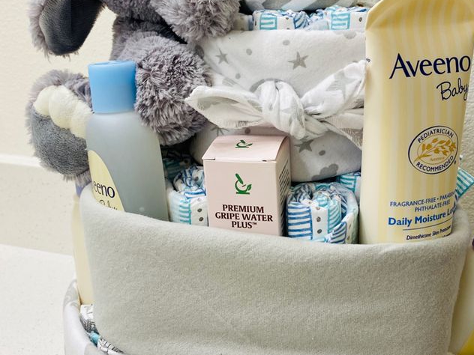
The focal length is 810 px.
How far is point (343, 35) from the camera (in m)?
0.53
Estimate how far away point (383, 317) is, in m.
0.51
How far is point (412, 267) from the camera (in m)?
0.50
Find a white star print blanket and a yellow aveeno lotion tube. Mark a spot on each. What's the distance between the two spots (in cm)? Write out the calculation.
White star print blanket: at (289, 95), depth ≈ 52.2 cm
Yellow aveeno lotion tube: at (415, 110), depth ≈ 49.4 cm
Difference in the image plane ≈ 7.7 cm
Depth difference = 52.2 - 49.4 = 2.8 cm
Distance = sqrt(difference in the image plane^2 + depth difference^2) = sqrt(7.7^2 + 2.8^2) = 8.2 cm
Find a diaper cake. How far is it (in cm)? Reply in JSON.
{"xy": [266, 204], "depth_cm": 50.9}
